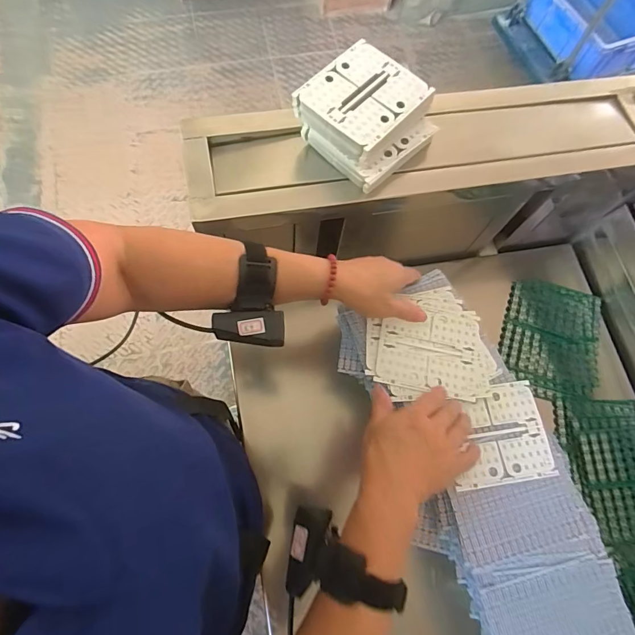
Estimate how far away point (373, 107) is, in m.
0.435
